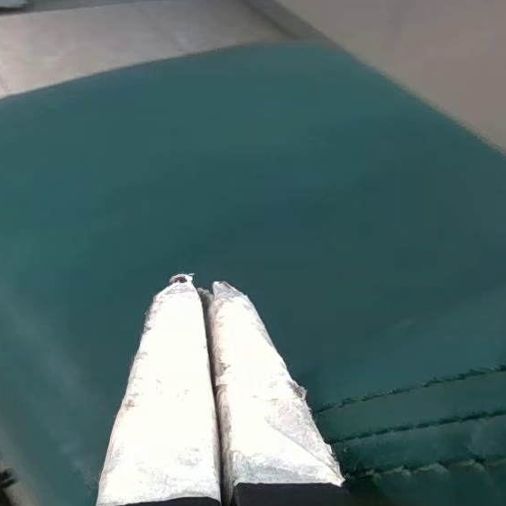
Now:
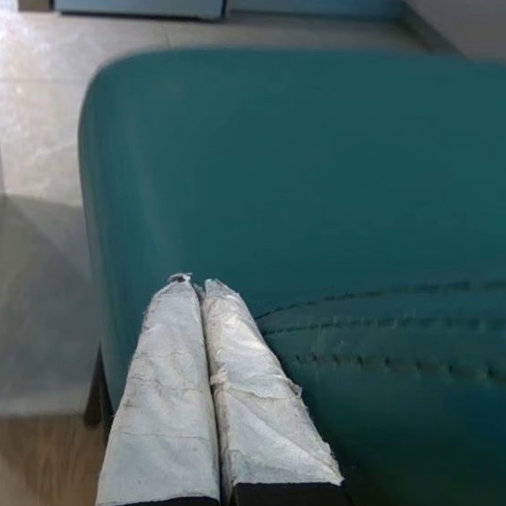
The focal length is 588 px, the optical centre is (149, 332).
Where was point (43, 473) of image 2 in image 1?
out of view
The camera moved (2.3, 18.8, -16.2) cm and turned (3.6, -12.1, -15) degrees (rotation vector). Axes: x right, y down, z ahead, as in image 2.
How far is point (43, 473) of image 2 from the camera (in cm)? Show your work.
In image 1: out of view, so can't triangulate
Depth by eye ≈ 90.1 cm
